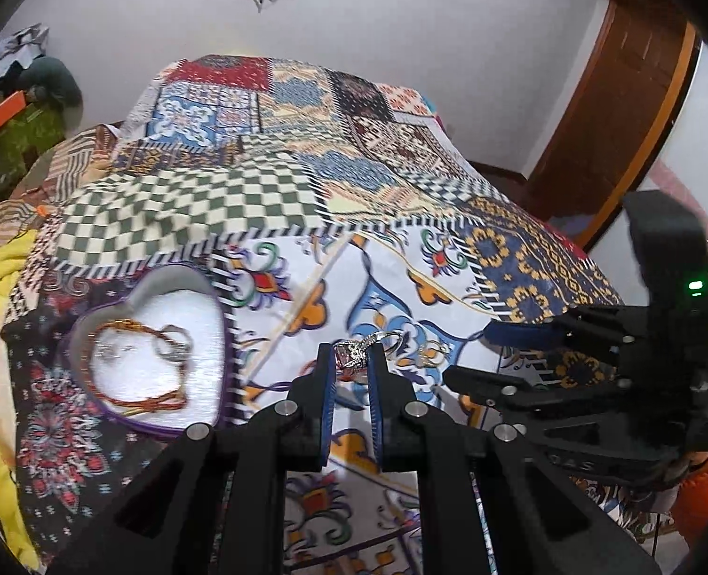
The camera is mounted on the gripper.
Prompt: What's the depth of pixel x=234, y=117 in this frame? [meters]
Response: Pixel x=234, y=117 sits about 0.443m away.

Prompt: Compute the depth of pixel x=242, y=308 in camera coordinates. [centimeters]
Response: Approximately 17.9cm.

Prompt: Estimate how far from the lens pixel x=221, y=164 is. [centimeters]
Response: About 32.5cm from the camera.

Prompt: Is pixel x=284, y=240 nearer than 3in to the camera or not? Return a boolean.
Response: False

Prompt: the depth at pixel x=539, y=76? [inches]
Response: Around 48.7in.

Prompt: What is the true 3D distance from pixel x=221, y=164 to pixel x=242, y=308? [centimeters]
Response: 24.8cm

